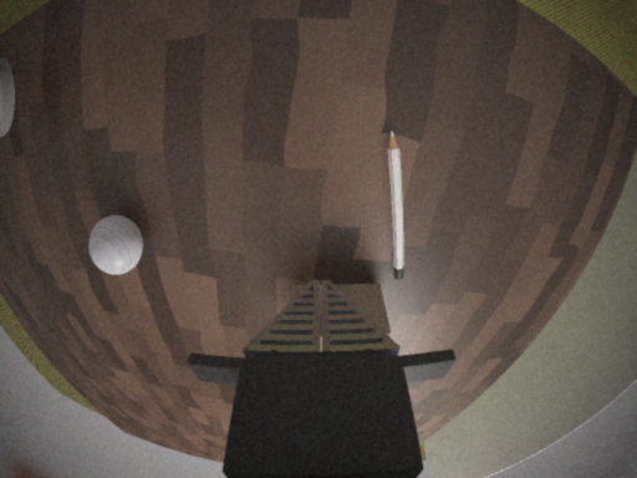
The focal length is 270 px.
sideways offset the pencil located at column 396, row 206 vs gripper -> 5.1 cm right
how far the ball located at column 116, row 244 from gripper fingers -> 15.1 cm
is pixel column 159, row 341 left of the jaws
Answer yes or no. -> Yes
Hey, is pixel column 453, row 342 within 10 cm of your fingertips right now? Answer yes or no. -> No
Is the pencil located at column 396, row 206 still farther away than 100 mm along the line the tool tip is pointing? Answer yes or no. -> No
